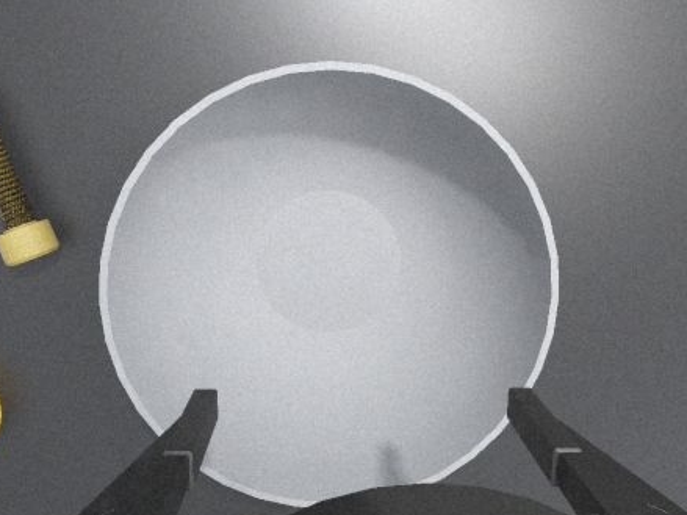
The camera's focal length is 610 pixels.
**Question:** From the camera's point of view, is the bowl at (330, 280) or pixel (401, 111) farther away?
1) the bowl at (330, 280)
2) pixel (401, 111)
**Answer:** 1) the bowl at (330, 280)

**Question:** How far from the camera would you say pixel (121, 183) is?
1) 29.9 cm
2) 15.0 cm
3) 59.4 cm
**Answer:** 1) 29.9 cm

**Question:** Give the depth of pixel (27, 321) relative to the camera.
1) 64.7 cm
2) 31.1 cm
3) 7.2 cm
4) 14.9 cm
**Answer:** 2) 31.1 cm

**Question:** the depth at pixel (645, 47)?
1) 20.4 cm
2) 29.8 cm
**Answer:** 2) 29.8 cm

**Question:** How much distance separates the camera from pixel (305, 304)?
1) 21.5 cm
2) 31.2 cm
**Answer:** 2) 31.2 cm

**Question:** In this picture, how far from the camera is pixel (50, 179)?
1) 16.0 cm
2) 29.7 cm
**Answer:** 2) 29.7 cm

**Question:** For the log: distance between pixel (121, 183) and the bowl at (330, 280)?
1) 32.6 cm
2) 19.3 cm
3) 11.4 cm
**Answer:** 3) 11.4 cm

